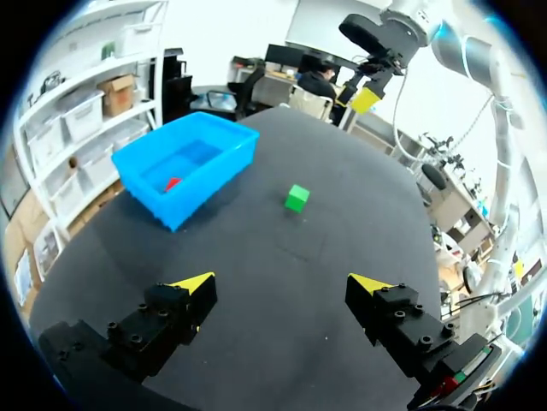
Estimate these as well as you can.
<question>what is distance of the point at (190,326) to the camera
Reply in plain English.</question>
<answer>6.5 cm, roughly.</answer>
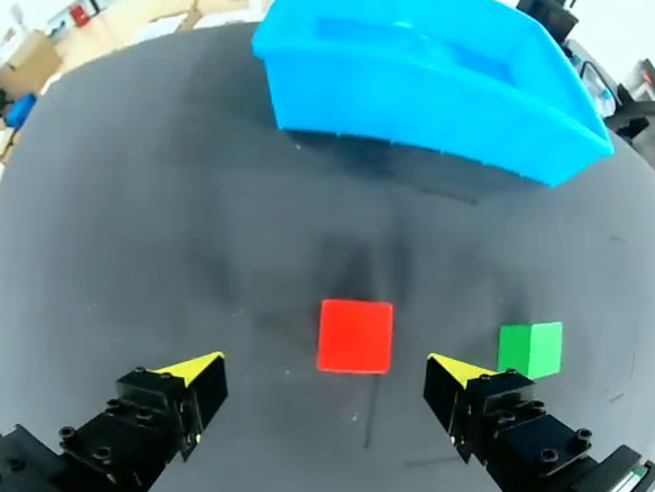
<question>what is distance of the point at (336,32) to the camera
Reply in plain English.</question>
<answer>19.2 cm, roughly.</answer>
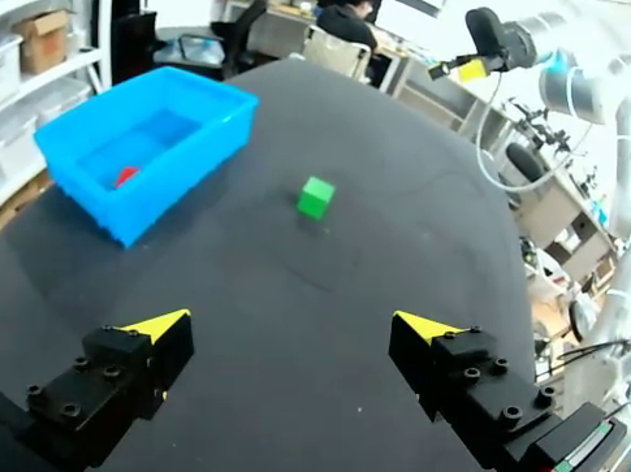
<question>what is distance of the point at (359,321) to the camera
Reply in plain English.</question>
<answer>24.7 cm, roughly.</answer>
